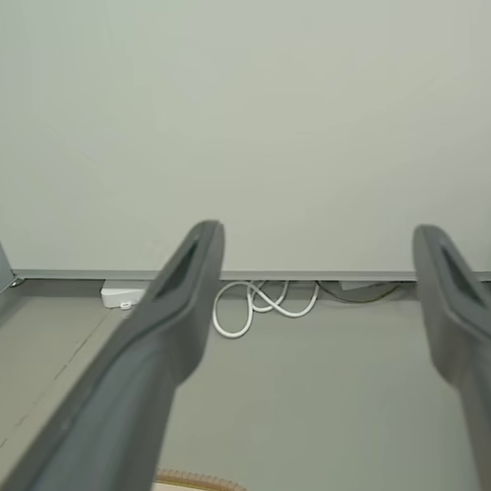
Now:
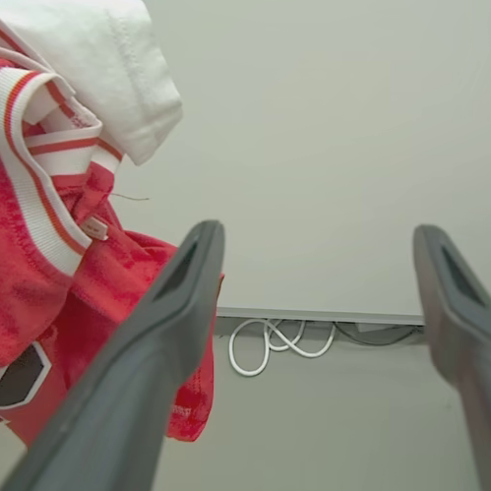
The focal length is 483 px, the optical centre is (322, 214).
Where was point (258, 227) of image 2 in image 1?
[235, 188]
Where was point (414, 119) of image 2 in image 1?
[392, 69]
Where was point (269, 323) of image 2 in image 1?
[252, 285]
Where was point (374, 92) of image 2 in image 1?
[349, 41]
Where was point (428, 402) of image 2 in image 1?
[412, 357]
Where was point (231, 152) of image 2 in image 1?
[203, 110]
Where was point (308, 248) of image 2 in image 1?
[287, 208]
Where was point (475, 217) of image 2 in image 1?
[456, 170]
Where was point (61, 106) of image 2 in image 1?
moved
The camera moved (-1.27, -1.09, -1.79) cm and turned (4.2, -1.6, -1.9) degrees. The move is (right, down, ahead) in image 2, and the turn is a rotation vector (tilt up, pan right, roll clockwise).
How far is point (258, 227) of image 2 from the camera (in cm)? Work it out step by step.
In image 1: (235, 188)
Lens distortion: small
With the camera's turn undone = (235, 188) rotated by (-4.2, 1.6, 1.9) degrees = (249, 221)
Disparity in x = 249 - 258 = -9 px, too small to triangulate
Depth by eye: about 82.4 cm
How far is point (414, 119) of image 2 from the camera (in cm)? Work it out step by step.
In image 1: (392, 69)
Lens distortion: small
With the camera's turn undone = (392, 69) rotated by (-4.2, 1.6, 1.9) degrees = (409, 109)
Disparity in y = 109 - 119 = -10 px
Pixels from centre = 109 - 214 = -105 px
Depth = (focal length * move down - pixels from centre * move ahead) / disparity = (483 * (-1.09) - (-105) * (-1.79)) / (-10) = (-526.47 - 187.95) / (-10) = -714.42 / (-10) = 71.4 cm
